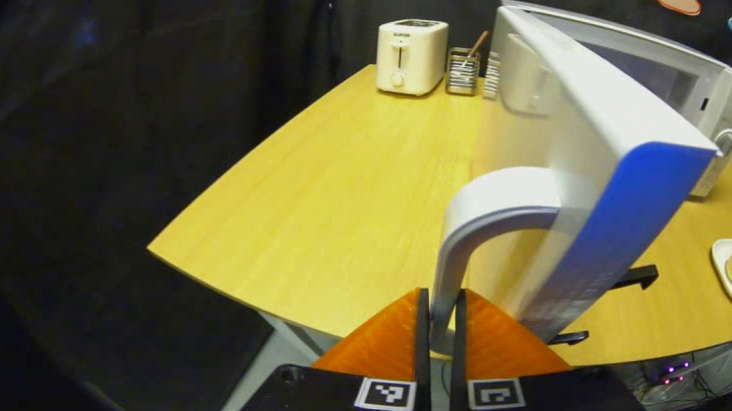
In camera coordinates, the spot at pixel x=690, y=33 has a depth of 38.4 centimeters.
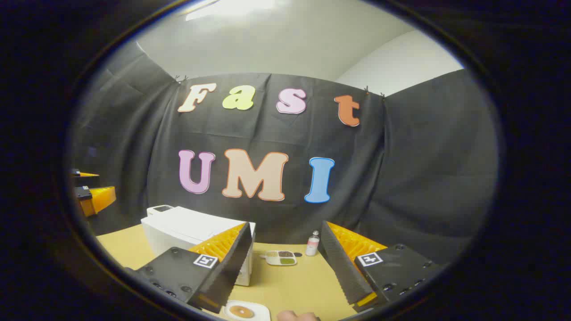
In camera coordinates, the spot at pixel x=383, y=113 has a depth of 88.8 centimeters.
